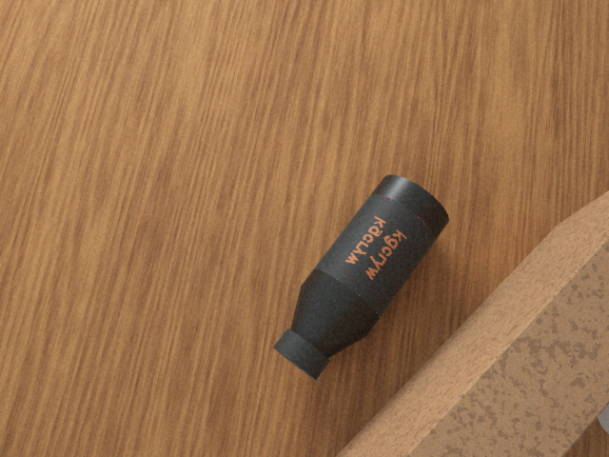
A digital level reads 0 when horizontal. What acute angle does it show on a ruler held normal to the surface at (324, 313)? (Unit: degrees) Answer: 65
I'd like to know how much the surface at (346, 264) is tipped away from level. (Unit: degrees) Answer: 21
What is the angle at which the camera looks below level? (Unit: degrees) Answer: 74
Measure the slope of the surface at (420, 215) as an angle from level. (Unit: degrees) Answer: 20
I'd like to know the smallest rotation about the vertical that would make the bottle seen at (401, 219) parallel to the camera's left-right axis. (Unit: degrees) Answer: 53
